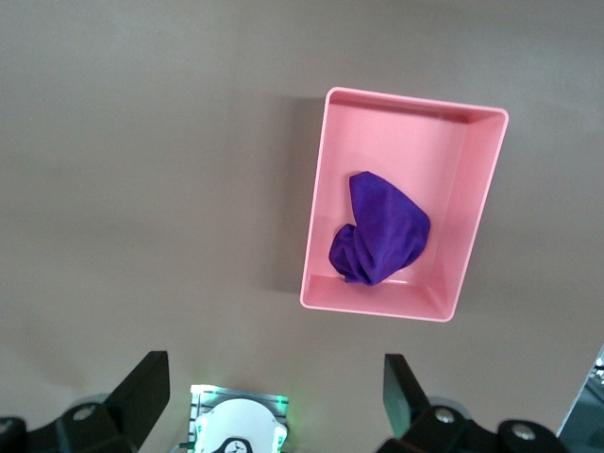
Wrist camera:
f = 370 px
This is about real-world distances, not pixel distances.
Give me the direct distance from point [560, 340] to point [432, 394]. Tell me briefly.
Answer: roughly 26.4 centimeters
the depth at point [447, 192]? Tell me briefly.
Answer: Close to 60.1 centimeters.
How far is point [453, 241] from where the picture was taken? Tell me briefly.
Answer: I'd estimate 57.6 centimeters.
How much is the distance from point [97, 413] to point [447, 192]? Tell me briefly.
Answer: Close to 58.8 centimeters.
If I'm looking through this camera, how far away is point [97, 413]? Tell me briefly.
Answer: It's roughly 10.6 centimeters from the lens.
what depth is point [560, 340] at
Tell me briefly.
Answer: The depth is 69.2 centimeters.
